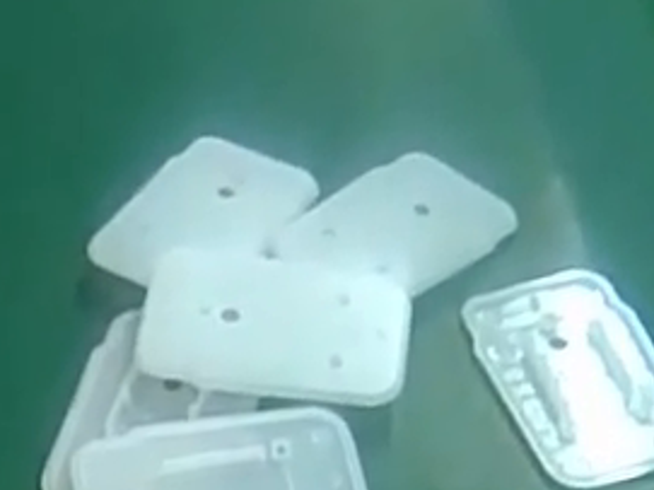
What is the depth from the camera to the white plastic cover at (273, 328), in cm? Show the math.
Edge pixels: (141, 312), (408, 345)
True size across the view ≈ 7.1 cm
Size in pixels = sqrt((408 - 141)^2 + (345 - 312)^2) = 269 px
Focal length ≈ 1580 px
Depth = focal length * true size / size in pixels = 1580 * 7.1 / 269 = 41.7 cm
